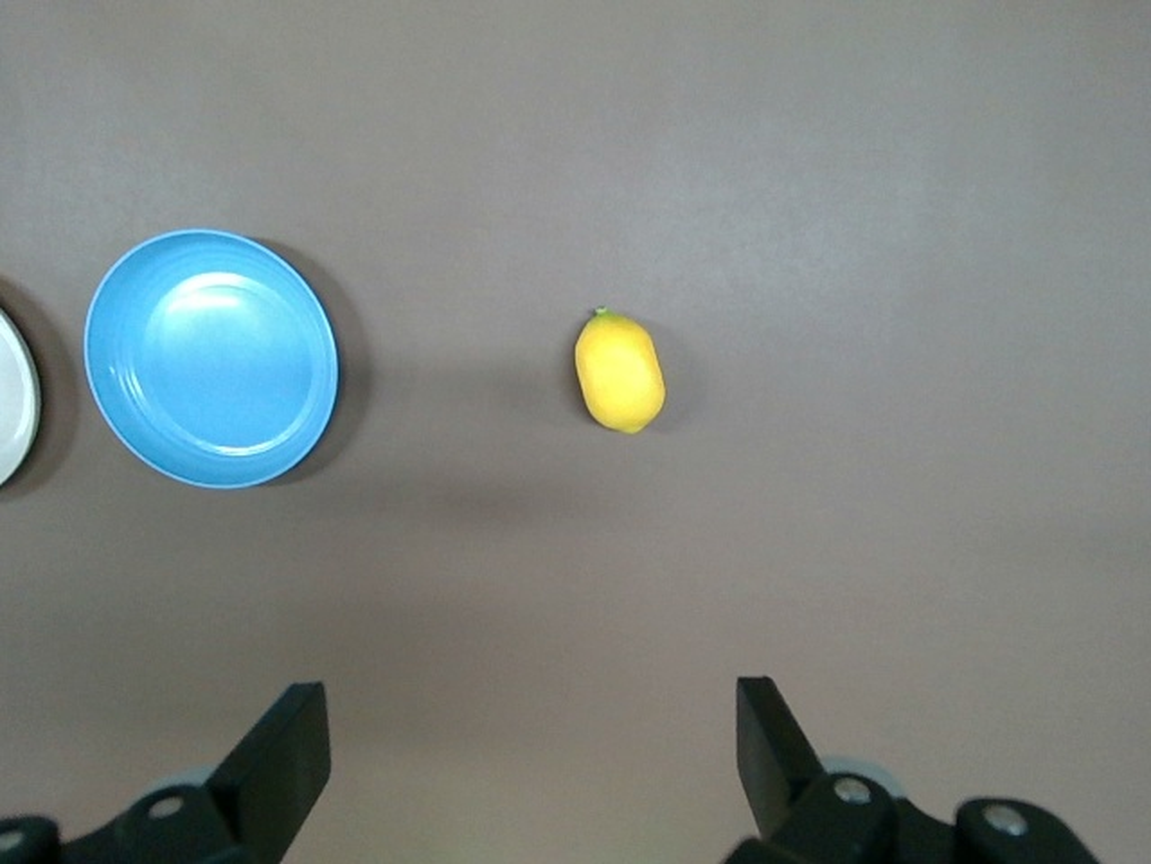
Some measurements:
1. Considering true physical size, which is larger: the lemon at pixel (617, 364) or the blue plate at pixel (209, 342)?
blue plate
2. Seen from the wrist camera, is moving the lemon at pixel (617, 364) toward the blue plate at pixel (209, 342) a move to the right or to the left?
left
